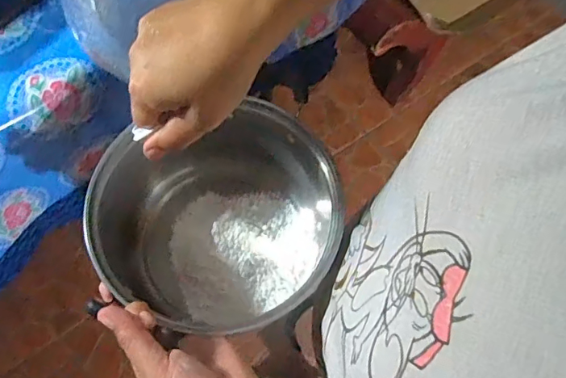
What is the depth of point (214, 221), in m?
0.396
